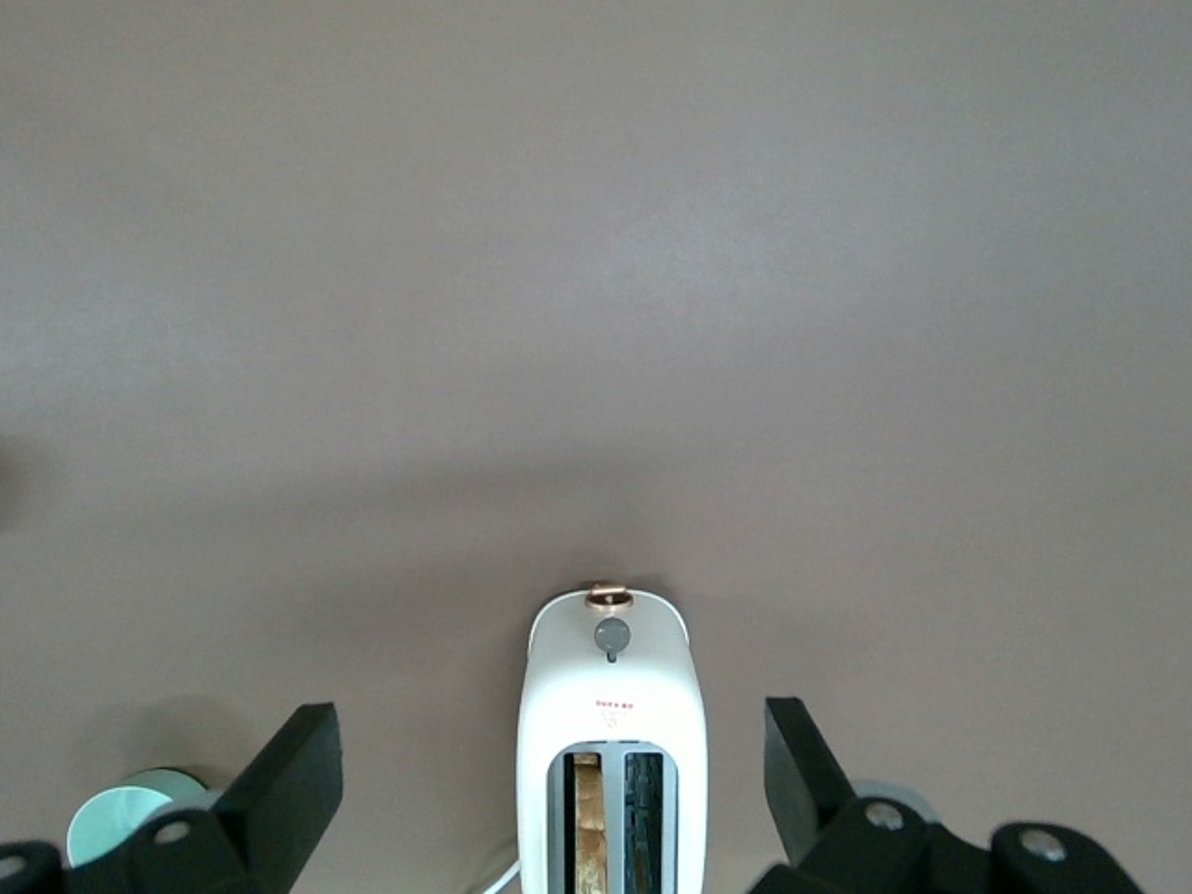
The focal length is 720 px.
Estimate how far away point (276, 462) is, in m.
0.617
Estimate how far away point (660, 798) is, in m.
0.497
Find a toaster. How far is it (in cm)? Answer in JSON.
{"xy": [611, 747], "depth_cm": 48.7}
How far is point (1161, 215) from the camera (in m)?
0.574
